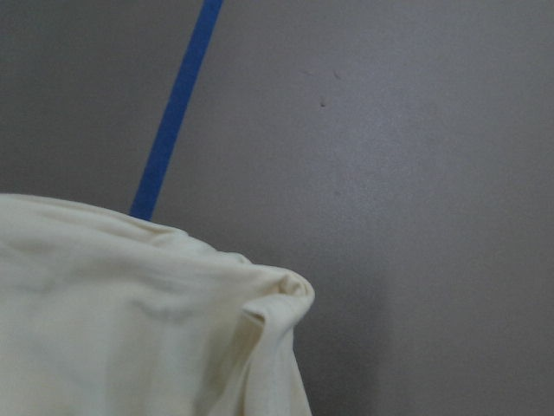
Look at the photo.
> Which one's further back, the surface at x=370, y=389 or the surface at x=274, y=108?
The surface at x=274, y=108
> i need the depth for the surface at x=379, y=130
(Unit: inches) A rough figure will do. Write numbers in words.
Nine inches
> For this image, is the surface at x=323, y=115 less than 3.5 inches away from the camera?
No
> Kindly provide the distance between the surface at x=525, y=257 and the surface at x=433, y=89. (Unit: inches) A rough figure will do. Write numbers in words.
Four inches
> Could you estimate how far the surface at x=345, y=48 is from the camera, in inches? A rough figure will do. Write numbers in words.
Nine inches
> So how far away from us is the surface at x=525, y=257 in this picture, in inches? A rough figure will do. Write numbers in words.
Eight inches
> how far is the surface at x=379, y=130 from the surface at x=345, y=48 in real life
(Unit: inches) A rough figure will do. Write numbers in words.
Two inches
